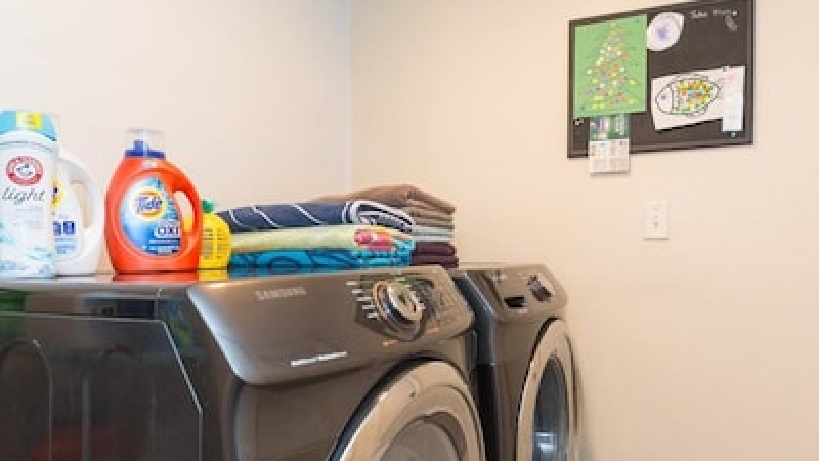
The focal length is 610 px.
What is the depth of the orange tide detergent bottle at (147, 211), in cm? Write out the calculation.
Edge pixels: (145, 128), (145, 275)
Physical size ≈ 25.6 cm
Size in pixels = 275 - 128 = 147 px
Depth = focal length · physical size / size in pixels = 610 · 25.6 / 147 = 106.2 cm
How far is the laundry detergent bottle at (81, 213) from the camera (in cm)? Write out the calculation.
Edge pixels: (74, 155), (74, 276)
Physical size ≈ 21.3 cm
Size in pixels = 276 - 155 = 121 px
Depth = focal length · physical size / size in pixels = 610 · 21.3 / 121 = 107.4 cm
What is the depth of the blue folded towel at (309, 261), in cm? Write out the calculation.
Edge pixels: (229, 262), (410, 258)
Physical size ≈ 38.2 cm
Size in pixels = √((410 - 229)² + (262 - 258)²) = 181 px
Depth = focal length · physical size / size in pixels = 610 · 38.2 / 181 = 128.7 cm
